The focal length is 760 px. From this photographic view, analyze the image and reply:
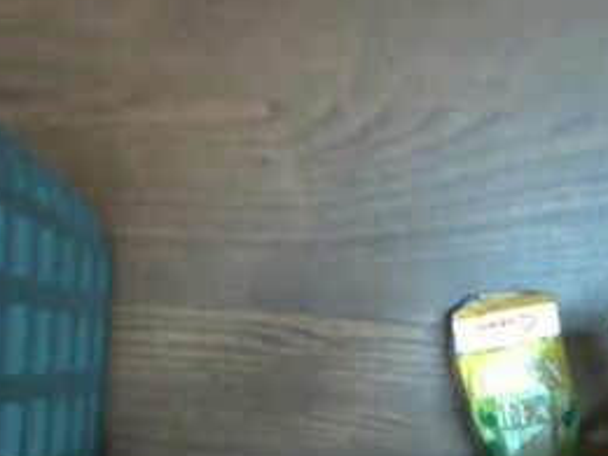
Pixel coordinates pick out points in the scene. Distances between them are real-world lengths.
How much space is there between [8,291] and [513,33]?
30.2cm

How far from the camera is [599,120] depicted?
418 mm

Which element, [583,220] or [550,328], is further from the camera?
[583,220]

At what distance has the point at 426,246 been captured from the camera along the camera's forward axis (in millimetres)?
421

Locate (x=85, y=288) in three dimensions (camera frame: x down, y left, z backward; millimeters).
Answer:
(29, 100, -373)

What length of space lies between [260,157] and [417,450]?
0.608 ft

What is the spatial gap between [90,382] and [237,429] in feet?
0.284

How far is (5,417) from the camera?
0.288 metres

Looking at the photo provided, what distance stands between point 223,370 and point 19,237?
15.8 cm

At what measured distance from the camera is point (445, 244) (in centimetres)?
42.0

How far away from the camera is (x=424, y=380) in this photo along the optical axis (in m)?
0.409

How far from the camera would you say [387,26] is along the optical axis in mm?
446

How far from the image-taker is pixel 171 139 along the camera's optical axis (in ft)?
1.490

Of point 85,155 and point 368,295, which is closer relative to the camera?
point 368,295

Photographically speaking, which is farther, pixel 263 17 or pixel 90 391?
pixel 263 17

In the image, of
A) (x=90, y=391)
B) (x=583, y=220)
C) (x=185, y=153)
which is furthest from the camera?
(x=185, y=153)

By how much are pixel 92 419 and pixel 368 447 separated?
0.460 feet

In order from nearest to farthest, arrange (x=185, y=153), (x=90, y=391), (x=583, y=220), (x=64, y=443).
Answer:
(x=64, y=443)
(x=90, y=391)
(x=583, y=220)
(x=185, y=153)

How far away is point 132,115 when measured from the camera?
460 millimetres

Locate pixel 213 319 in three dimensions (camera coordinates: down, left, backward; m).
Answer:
(0.051, 0.048, -0.432)

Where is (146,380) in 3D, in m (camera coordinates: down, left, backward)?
(0.084, 0.085, -0.433)

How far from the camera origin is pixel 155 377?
1.417ft

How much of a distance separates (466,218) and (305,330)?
10.9 cm
